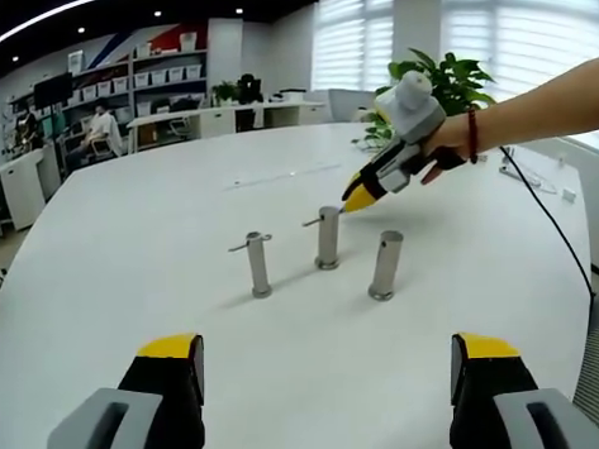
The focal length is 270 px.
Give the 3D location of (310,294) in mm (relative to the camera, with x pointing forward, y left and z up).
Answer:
(250, -10, -66)

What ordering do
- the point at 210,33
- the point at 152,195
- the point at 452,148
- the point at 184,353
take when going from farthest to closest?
1. the point at 210,33
2. the point at 152,195
3. the point at 452,148
4. the point at 184,353

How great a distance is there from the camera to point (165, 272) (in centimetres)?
27.4

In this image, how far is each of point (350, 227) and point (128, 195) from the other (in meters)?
0.453

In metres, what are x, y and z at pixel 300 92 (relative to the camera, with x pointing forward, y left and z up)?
(3.606, 0.009, 1.927)

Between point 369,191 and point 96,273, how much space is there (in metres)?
0.370

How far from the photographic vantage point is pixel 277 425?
0.136 metres

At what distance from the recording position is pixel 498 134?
23.7 cm

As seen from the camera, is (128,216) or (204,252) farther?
(128,216)

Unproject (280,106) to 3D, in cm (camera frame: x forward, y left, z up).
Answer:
(339.2, 27.8, 159.0)

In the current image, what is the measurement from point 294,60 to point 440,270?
5.210 meters

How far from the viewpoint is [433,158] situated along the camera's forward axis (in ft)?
1.027

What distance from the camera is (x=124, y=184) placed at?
0.550 metres

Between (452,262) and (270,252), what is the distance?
0.219m

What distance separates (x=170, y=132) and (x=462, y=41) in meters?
4.270

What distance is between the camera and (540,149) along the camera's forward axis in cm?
143.0

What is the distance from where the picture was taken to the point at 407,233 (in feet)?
1.135

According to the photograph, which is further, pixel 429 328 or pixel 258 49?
pixel 258 49

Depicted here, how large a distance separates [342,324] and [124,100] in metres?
5.303

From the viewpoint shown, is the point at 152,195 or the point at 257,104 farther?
the point at 257,104

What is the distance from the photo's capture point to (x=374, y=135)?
2.427ft

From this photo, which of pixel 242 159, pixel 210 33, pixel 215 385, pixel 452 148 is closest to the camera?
pixel 215 385

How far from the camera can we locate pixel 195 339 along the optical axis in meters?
0.099
